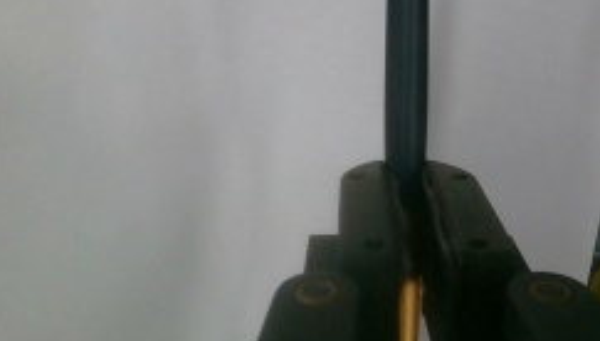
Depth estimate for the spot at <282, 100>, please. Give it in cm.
18.2 cm

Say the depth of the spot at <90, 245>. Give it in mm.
177 mm

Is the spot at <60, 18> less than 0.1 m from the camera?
nope

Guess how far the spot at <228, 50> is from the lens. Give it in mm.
184 mm

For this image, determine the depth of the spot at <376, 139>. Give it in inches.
7.1 in

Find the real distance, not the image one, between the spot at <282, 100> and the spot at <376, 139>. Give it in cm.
3.4 cm

